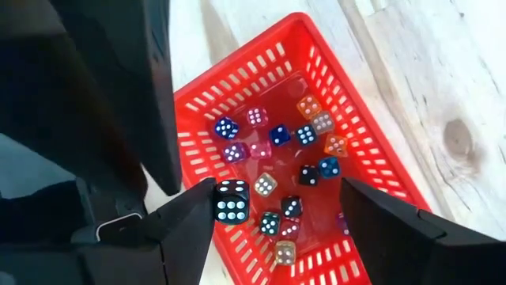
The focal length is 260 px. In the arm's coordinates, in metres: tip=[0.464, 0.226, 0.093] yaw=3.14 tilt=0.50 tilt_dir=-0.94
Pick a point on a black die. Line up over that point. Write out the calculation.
Black die: at (231, 197)
Going straight down, the gripper lands at: (306, 172)
Error right in the picture ≈ -0.017 m
Error up in the picture ≈ -0.004 m
Picture right, in the arm's axes = (cos(yaw), sin(yaw)) = (cos(3.14), sin(3.14)) = (-1.000, 0.002)
Picture up, in the arm's axes = (-sin(yaw), cos(yaw)) = (-0.002, -1.000)
Move = error right × picture right + error up × picture up = -0.017 × (-1.000, 0.002) + (-0.004) × (-0.002, -1.000) = (0.017, 0.004) m
Target = tip + move = (0.464, 0.226) + (0.017, 0.004) = (0.481, 0.230) m
Length of the move = √(0.017² + 0.004²) = 0.017 m
Lined up before moving (within 0.02 m)? 0.017 < 0.02, so yes
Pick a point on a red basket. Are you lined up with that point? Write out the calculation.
Red basket: at (283, 67)
Going straight down, the gripper lands at: (306, 172)
Error right in the picture ≈ -0.015 m
Error up in the picture ≈ 0.074 m
Picture right, in the arm's axes = (cos(yaw), sin(yaw)) = (cos(3.14), sin(3.14)) = (-1.000, 0.002)
Picture up, in the arm's axes = (-sin(yaw), cos(yaw)) = (-0.002, -1.000)
Move = error right × picture right + error up × picture up = -0.015 × (-1.000, 0.002) + 0.074 × (-0.002, -1.000) = (0.015, -0.074) m
Target = tip + move = (0.464, 0.226) + (0.015, -0.074) = (0.479, 0.152) m
Length of the move = √(0.015² + (-0.074)²) = 0.076 m
Lined up (within 0.02 m)? 0.076 ≥ 0.02, so no
